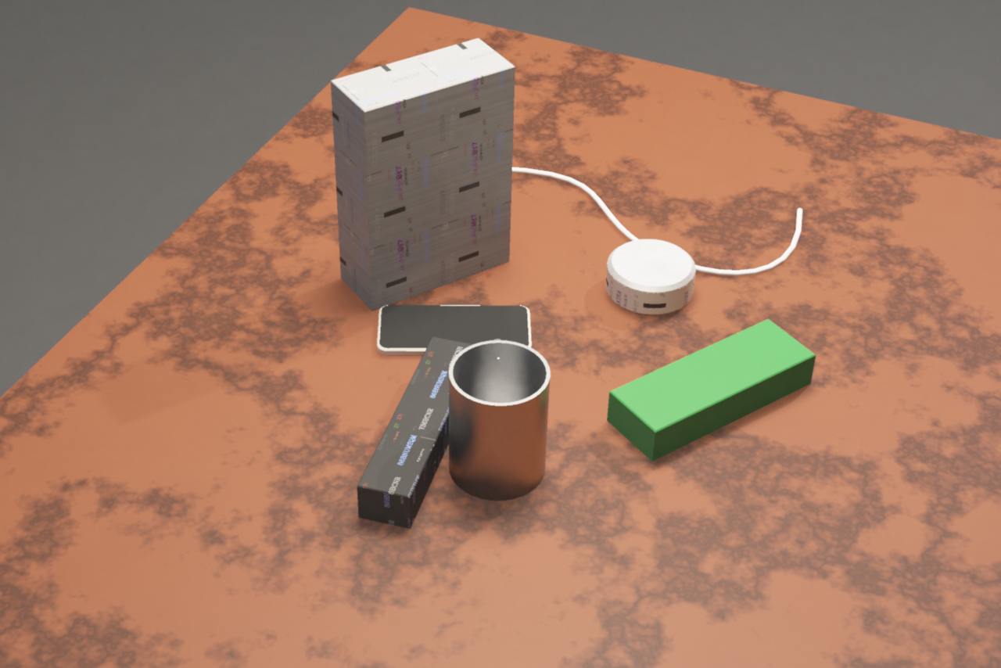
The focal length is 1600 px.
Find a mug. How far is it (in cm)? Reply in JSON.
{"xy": [498, 432], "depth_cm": 128.2}
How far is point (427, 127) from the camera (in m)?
1.438
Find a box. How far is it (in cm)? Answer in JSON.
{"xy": [410, 442], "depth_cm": 132.9}
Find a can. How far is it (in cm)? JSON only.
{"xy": [650, 277], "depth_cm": 152.0}
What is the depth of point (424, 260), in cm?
152.7
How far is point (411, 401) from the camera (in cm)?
136.9
